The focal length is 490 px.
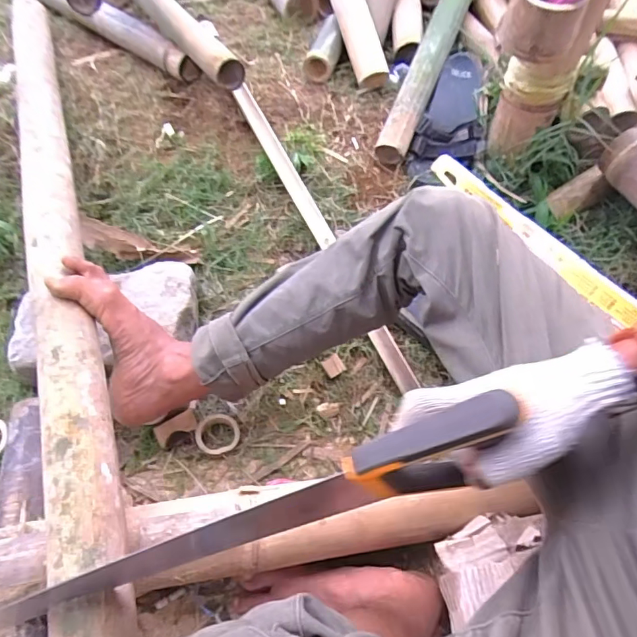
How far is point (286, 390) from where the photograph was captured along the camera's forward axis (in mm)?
760

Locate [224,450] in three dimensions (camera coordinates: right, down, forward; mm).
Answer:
(-135, 191, 701)

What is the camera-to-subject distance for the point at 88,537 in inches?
17.35

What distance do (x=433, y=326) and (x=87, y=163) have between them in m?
0.748

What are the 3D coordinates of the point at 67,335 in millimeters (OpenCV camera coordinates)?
(-293, 21, 578)

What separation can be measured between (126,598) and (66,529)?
8.4cm

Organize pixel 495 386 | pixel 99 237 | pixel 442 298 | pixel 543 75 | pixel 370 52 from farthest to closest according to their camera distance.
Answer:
pixel 370 52 → pixel 99 237 → pixel 543 75 → pixel 442 298 → pixel 495 386

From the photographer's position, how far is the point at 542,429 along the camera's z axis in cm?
31.3

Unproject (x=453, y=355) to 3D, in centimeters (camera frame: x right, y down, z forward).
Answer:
(14.5, 4.0, 51.9)

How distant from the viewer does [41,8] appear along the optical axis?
1.109 metres

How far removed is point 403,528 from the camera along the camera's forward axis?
1.786 feet

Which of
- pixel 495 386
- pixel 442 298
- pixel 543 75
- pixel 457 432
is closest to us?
pixel 457 432

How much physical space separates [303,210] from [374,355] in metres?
0.301

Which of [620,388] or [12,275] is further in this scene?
[12,275]

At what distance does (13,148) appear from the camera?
95.8 cm

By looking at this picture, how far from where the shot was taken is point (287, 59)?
105.3 cm

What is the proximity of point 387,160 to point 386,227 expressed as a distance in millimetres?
401

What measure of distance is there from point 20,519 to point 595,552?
1.971 ft

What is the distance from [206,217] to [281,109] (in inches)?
10.70

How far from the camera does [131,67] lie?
1.060 metres

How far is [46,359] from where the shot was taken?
1.835 feet

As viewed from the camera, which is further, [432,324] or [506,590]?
[432,324]

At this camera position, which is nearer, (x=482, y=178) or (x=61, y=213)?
(x=61, y=213)
